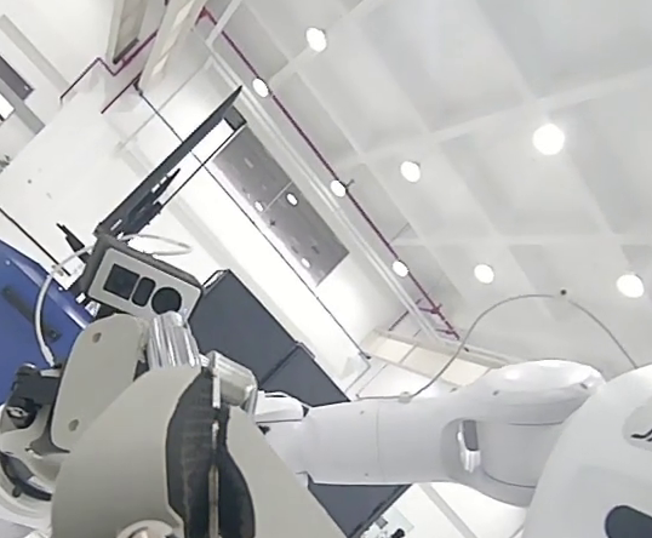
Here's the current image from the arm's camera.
From the camera's viewpoint, the closer of the spot at pixel x=41, y=511 and the spot at pixel x=295, y=189 is the spot at pixel x=41, y=511.
The spot at pixel x=273, y=139 has a depth from the camera of 7.4 m.
The depth at the spot at pixel x=389, y=308 is 7.6 m.
Relative to the camera, the spot at pixel x=367, y=360 sits at a depth of 7.2 m.
The camera sees the spot at pixel x=74, y=106 at a depth of 6.7 m.
The estimated depth of the spot at pixel x=375, y=141 from the camera is 6.7 m.
From the spot at pixel x=74, y=106 to the spot at pixel x=375, y=141 it is 3.3 m.
